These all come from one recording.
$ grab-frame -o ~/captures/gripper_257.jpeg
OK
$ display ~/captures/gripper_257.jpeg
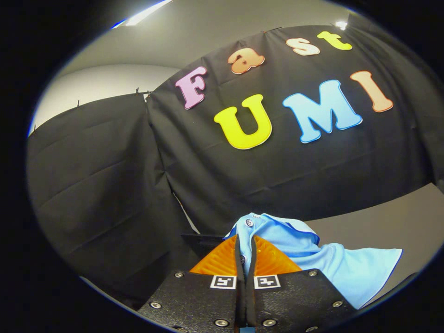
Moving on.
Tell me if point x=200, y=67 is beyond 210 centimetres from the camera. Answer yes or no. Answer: no
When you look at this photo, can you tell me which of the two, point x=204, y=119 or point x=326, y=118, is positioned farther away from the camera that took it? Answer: point x=204, y=119
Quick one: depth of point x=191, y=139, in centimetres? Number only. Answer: 99.5
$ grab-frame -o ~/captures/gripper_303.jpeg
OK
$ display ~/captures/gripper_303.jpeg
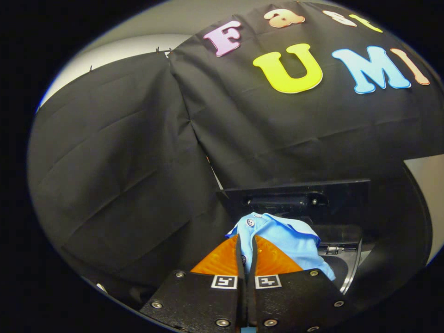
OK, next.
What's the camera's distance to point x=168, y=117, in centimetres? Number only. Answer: 81.7
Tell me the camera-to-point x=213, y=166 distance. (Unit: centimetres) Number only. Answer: 88.6
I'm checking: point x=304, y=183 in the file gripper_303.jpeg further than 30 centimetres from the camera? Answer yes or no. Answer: no
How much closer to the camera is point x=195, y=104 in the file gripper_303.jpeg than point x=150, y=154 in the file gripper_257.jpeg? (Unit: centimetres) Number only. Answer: 18.6
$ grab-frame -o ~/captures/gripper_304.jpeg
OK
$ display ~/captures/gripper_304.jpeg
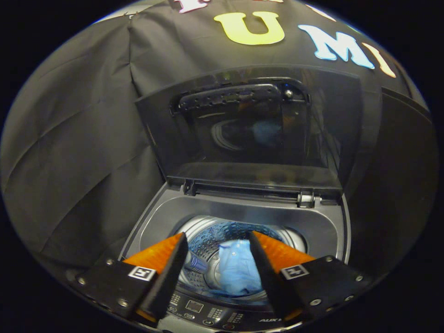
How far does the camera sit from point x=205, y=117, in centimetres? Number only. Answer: 21.2
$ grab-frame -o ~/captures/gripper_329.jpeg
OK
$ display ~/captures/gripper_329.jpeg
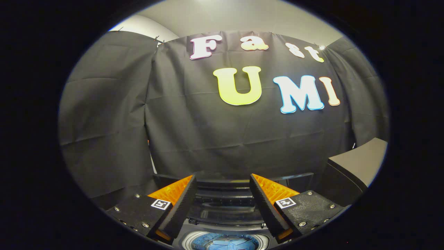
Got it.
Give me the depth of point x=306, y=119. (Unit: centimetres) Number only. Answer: 64.9
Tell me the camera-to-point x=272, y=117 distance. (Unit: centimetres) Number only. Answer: 69.5
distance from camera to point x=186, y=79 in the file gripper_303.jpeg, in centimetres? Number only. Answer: 82.0
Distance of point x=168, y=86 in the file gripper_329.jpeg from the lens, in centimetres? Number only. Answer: 65.6
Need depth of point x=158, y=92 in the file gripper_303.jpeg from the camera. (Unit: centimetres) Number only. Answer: 80.3
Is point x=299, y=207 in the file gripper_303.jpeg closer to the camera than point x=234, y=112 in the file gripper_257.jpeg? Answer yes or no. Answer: yes
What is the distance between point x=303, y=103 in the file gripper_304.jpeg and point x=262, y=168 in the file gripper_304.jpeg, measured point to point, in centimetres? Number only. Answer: 14.0
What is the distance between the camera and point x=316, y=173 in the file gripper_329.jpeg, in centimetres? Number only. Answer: 63.1
